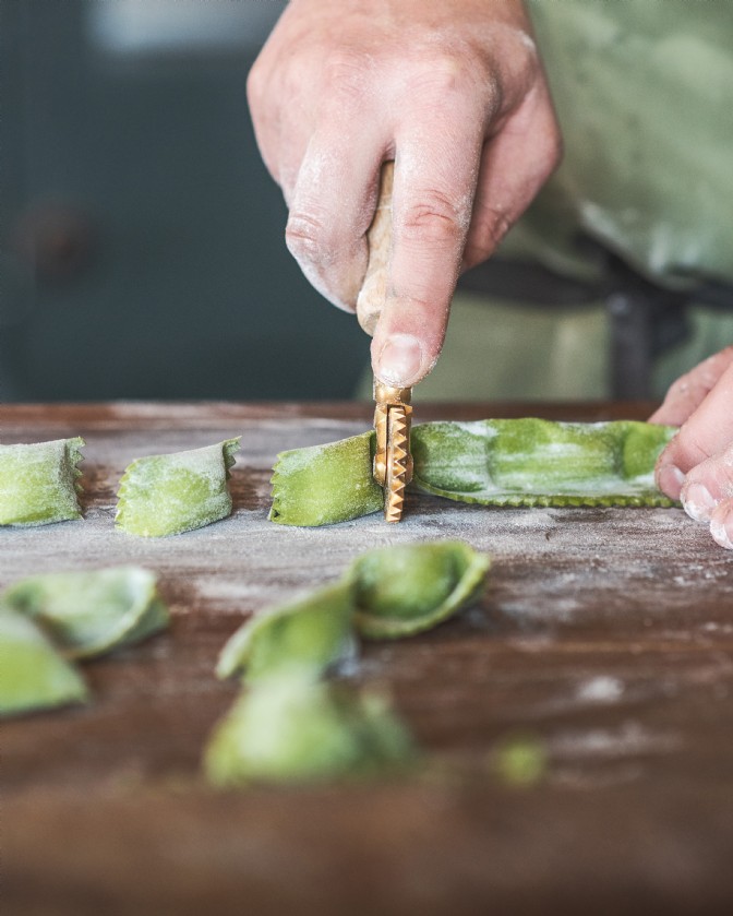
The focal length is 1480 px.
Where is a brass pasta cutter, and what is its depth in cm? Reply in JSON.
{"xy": [386, 394], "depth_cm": 44.5}
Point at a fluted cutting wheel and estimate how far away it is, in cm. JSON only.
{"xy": [396, 463], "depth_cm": 45.7}
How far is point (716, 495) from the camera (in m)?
0.460
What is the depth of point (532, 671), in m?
0.372
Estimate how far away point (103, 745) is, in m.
0.344
